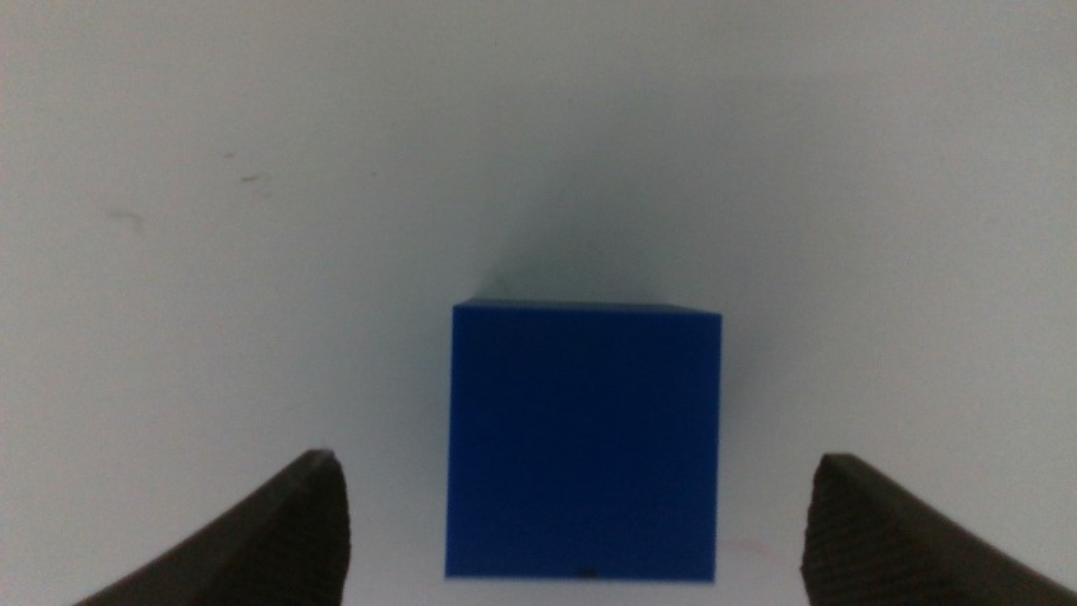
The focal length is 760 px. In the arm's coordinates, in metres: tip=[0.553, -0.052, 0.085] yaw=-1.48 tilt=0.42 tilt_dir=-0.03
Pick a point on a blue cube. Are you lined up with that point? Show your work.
Blue cube: pixel (584, 428)
Where the gripper would land: (564, 492)
Gap right in the image ≈ 0.003 m
Gap up in the image ≈ 0.012 m
Image right, in the arm's axes = (cos(yaw), sin(yaw)) = (cos(-1.48), sin(-1.48)) = (0.091, -0.996)
Image up, in the arm's axes = (-sin(yaw), cos(yaw)) = (0.996, 0.091)
Move = gap right · image right + gap up · image up = 0.003 · (0.091, -0.996) + 0.012 · (0.996, 0.091) = (0.012, -0.002) m
Target = tip + move = (0.553, -0.052) + (0.012, -0.002) = (0.565, -0.054) m
Distance to move = √(0.012² + (-0.002)²) = 0.012 m
Lined up (within 0.02 m)? 0.012 < 0.02, so yes
